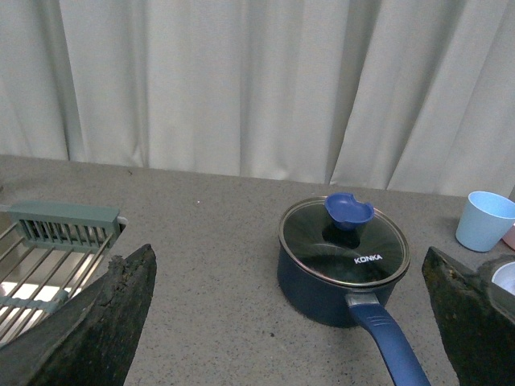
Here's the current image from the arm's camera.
1. Does the lid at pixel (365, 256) lie within pixel columns 0 to width / 2?
no
2. Facing the lens head-on, would the lid be off to your left or right?
left
